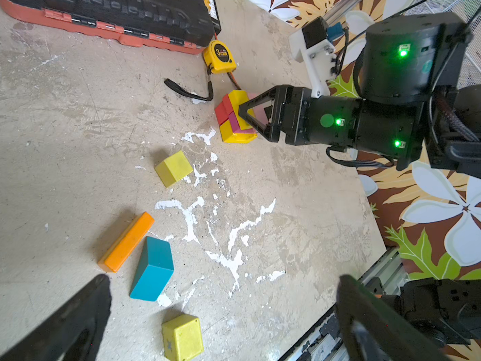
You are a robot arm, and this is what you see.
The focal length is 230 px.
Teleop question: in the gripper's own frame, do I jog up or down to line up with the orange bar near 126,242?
down

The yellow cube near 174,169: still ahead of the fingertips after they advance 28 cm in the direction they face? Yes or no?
no

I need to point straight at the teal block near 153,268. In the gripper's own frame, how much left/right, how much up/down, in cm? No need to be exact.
left 7 cm, then down 11 cm

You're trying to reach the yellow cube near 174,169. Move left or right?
left

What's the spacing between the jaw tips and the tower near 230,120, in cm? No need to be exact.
30 cm

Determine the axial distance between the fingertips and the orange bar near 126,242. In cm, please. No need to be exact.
10 cm

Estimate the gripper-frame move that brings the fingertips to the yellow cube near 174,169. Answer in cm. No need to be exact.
left 6 cm, then down 5 cm, then forward 18 cm

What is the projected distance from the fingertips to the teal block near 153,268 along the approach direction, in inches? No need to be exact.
4 in

